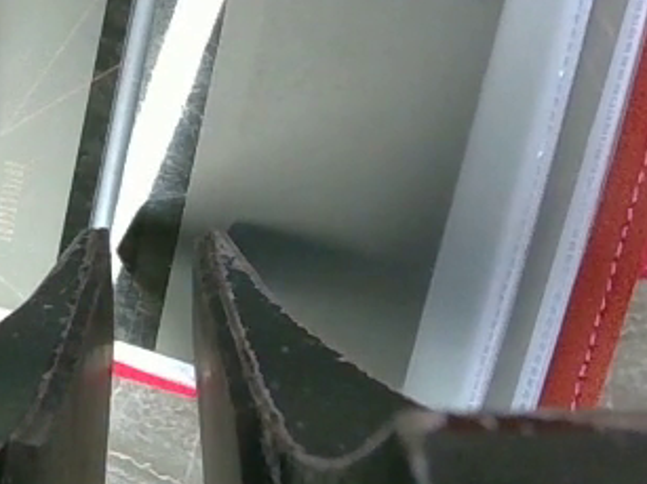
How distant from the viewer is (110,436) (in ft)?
0.569

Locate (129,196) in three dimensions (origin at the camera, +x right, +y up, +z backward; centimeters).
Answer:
(-3.3, 0.8, -15.3)

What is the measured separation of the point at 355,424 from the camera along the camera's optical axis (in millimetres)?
77

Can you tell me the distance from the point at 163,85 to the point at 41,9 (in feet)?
0.082

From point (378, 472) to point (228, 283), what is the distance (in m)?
0.075

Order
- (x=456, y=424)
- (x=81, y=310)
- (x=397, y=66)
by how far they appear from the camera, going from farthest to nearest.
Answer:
1. (x=397, y=66)
2. (x=81, y=310)
3. (x=456, y=424)

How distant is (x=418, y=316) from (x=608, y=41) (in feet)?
0.167

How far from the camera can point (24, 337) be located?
0.309ft

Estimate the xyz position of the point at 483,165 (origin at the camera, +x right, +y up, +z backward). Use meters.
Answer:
(0.024, 0.012, -0.147)

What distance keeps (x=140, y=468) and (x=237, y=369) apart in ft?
0.302

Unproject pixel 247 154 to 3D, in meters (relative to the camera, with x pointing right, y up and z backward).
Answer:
(-0.013, 0.014, -0.150)

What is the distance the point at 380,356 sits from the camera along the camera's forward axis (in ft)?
0.508

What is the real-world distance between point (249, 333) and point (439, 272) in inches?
2.25

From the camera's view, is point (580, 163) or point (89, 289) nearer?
point (89, 289)

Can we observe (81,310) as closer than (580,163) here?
Yes

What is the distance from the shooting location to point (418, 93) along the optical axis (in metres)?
0.145

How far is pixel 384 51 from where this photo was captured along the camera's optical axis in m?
0.144

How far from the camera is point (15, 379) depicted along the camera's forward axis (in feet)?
0.274

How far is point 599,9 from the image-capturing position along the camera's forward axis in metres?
0.141

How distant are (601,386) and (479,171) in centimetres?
4.2

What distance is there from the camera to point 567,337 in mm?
153

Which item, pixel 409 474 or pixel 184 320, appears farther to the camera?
pixel 184 320

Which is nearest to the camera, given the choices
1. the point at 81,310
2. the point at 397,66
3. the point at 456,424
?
the point at 456,424
